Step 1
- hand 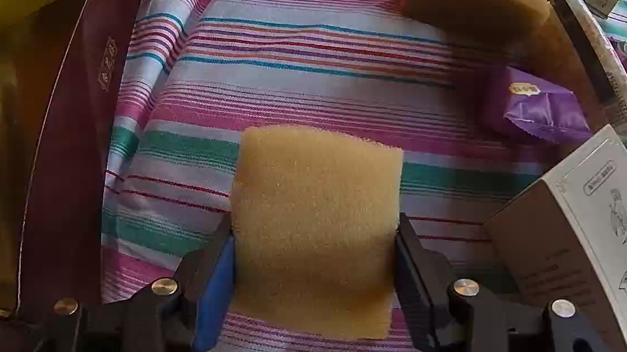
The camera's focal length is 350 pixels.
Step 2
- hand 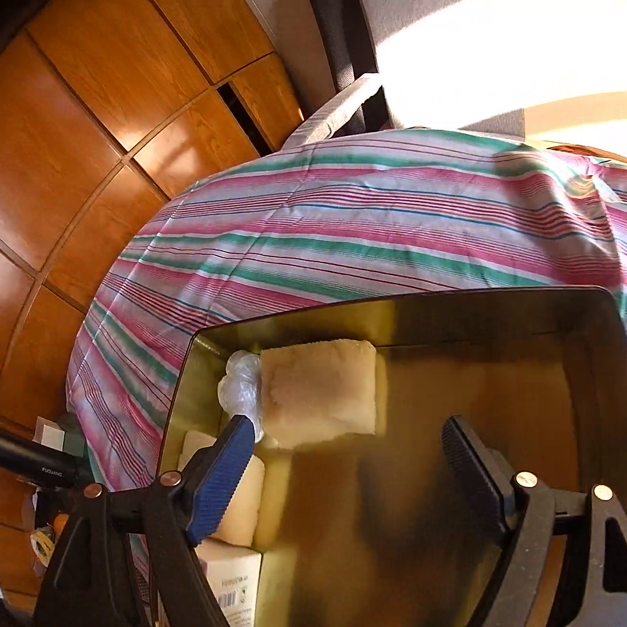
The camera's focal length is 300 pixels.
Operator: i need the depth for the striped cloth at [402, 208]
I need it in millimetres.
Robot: 253 mm
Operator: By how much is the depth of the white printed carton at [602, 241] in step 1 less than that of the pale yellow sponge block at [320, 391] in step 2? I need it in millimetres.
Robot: 87 mm
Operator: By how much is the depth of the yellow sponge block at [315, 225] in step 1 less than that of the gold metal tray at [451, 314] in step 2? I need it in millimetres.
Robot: 56 mm
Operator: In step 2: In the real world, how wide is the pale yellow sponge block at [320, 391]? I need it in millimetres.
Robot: 70 mm
